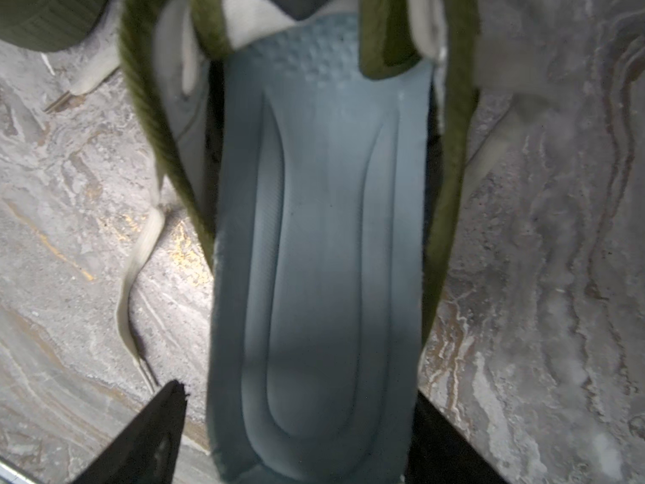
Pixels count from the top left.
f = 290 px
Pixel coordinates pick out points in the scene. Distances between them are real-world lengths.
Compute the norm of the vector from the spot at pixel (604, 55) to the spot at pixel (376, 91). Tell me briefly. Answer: Close to 147 millimetres.
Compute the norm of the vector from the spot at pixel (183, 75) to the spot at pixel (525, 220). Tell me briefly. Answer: Close to 172 millimetres.
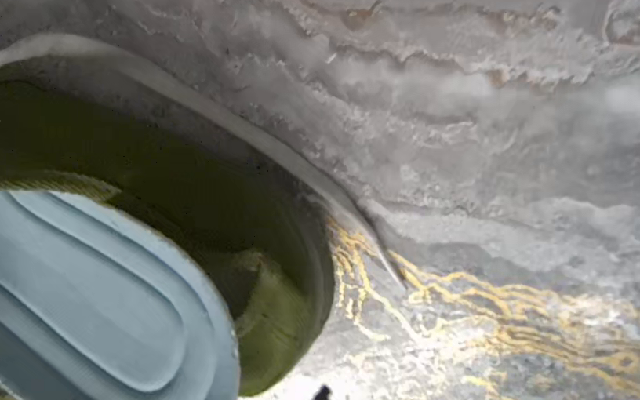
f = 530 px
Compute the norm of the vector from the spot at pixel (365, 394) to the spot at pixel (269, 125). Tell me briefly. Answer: Close to 108 millimetres.
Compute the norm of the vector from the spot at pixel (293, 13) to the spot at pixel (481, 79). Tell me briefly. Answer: Close to 70 millimetres.
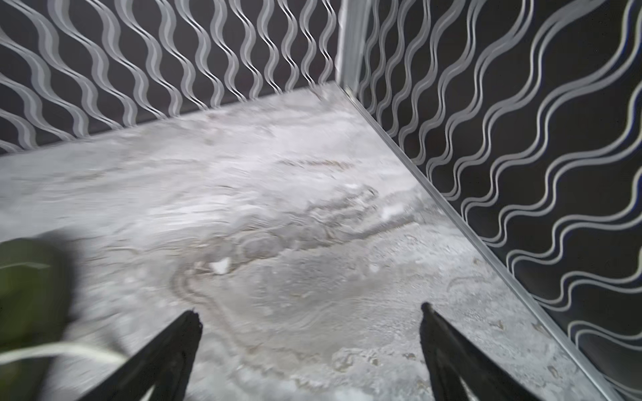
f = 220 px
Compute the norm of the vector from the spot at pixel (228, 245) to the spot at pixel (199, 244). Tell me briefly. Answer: Close to 36 millimetres.
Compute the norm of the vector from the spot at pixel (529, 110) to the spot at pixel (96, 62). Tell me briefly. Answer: Close to 582 millimetres.
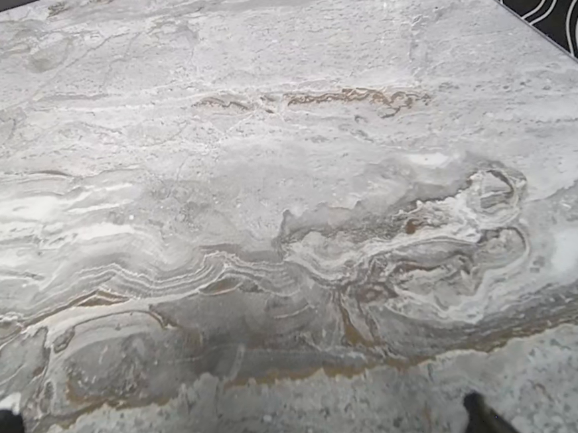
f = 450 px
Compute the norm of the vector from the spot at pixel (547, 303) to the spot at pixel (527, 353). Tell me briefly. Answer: Close to 21 millimetres.
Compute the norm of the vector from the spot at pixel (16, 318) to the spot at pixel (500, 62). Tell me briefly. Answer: Close to 266 millimetres.
